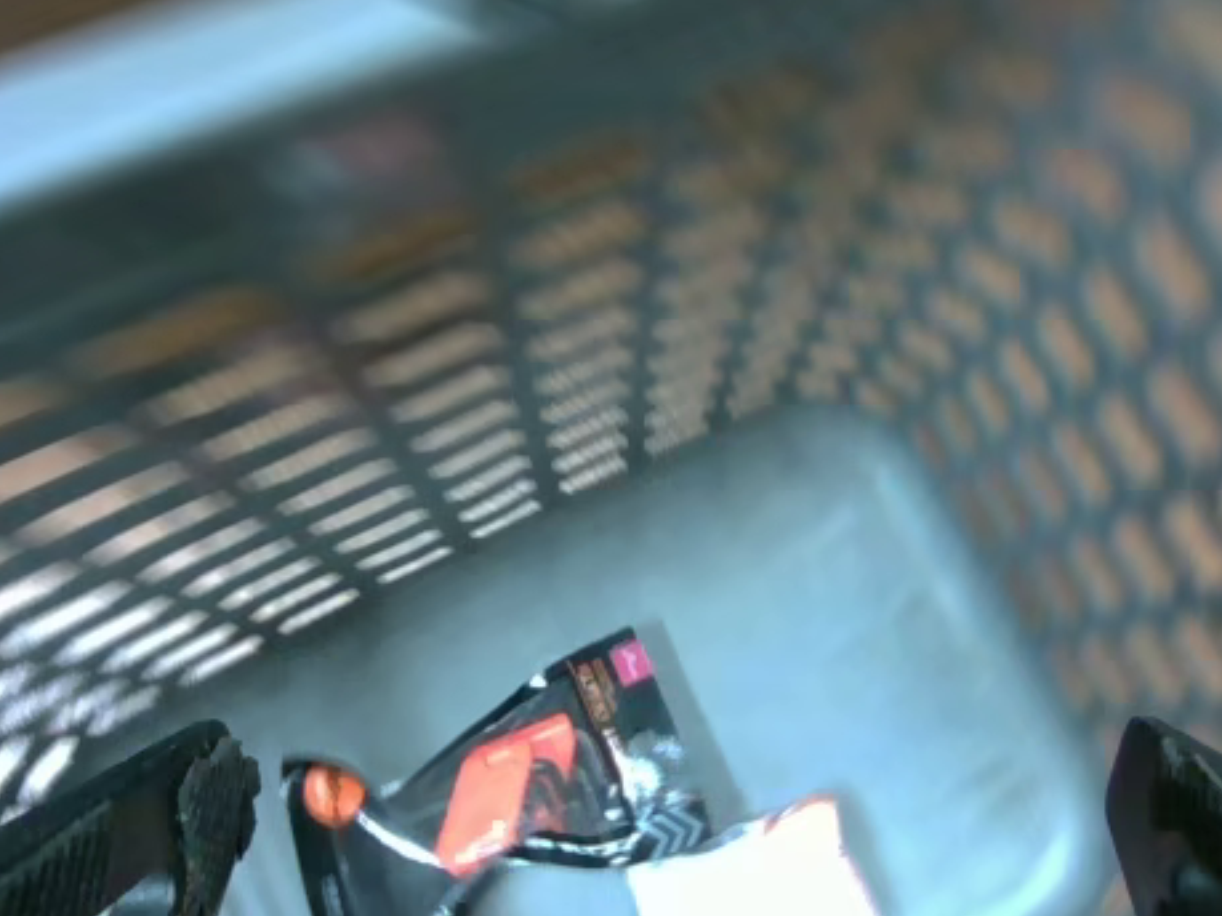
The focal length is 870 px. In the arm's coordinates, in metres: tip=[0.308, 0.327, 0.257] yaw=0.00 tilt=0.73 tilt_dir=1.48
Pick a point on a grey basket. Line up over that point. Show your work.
Grey basket: at (1090, 222)
Where the gripper would land: (623, 721)
Gap right in the picture ≈ 0.105 m
Gap up in the picture ≈ 0.118 m
Picture right, in the arm's axes = (cos(yaw), sin(yaw)) = (cos(0.00), sin(0.00)) = (1.000, 0.000)
Picture up, in the arm's axes = (-sin(yaw), cos(yaw)) = (0.000, 1.000)
Move = gap right * picture right + gap up * picture up = 0.105 * (1.000, 0.000) + 0.118 * (0.000, 1.000) = (0.105, 0.118) m
Goal = tip + move = (0.308, 0.327) + (0.105, 0.118) = (0.413, 0.445) m
Length of the move = sqrt(0.105^2 + 0.118^2) = 0.158 m
Lined up before moving (within 0.02 m)? 0.158 >= 0.02, so no
